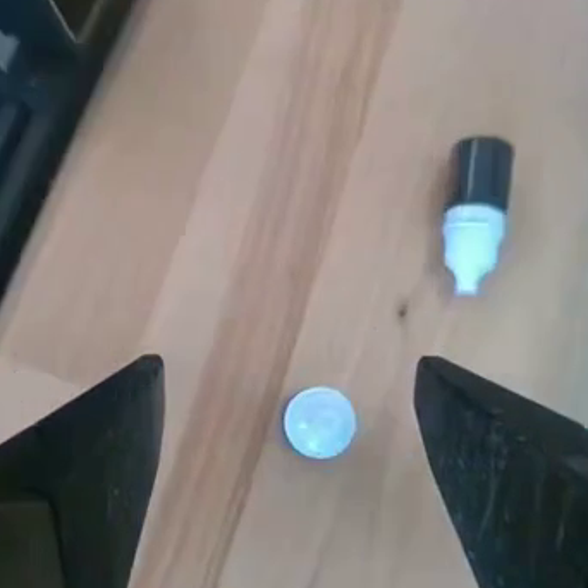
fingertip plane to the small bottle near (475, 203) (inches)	2.7
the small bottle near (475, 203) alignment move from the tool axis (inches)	right by 2.4, then up by 0.9
